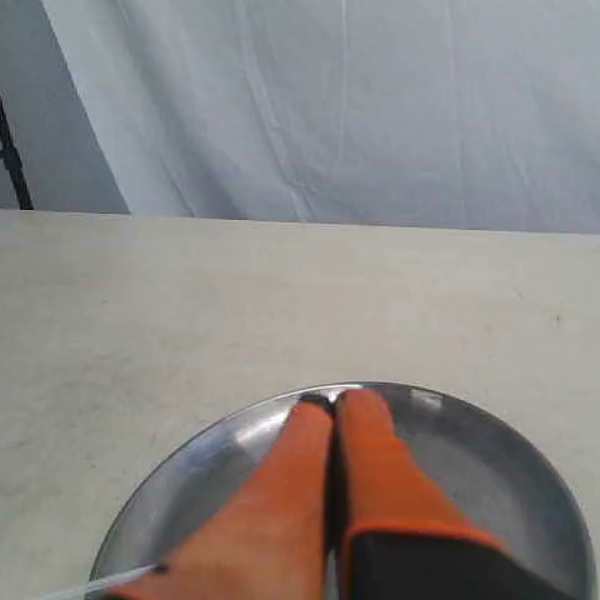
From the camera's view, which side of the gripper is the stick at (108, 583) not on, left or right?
right

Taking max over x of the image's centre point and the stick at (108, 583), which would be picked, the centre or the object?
the centre

